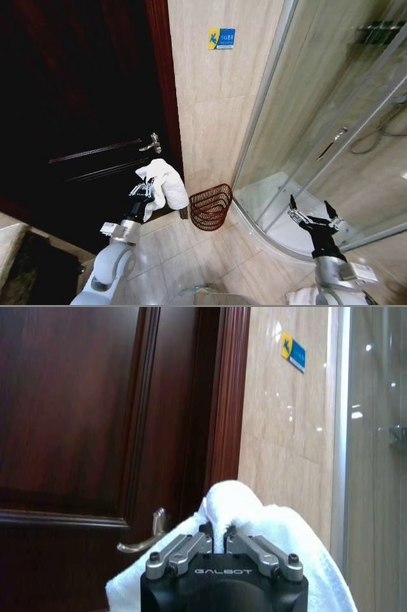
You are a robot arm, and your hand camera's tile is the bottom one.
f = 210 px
Question: Which is nearest the camera out of the towel at <254, 516> and the surface at <219, 458>? Use a full sentence.
Answer: For the towel at <254, 516> versus the surface at <219, 458>, closer to the camera is the towel at <254, 516>.

Question: Tell me the depth offset from the surface at <17, 580> to the surface at <166, 448>. Use a full sentence.
Answer: Seen from the camera, the surface at <166, 448> lies further off than the surface at <17, 580> by about 160 mm.

Question: Judge whether the surface at <276, 337> lies more than 1000 mm away from the camera.
Answer: Nope.

Question: The surface at <264, 497> is how far from the camera? Use a full sentence.
Answer: In camera coordinates, the surface at <264, 497> has a depth of 547 mm.

Question: What's the distance from my viewpoint to the surface at <112, 346>? Use a full sentence.
Answer: The camera is separated from the surface at <112, 346> by 438 mm.

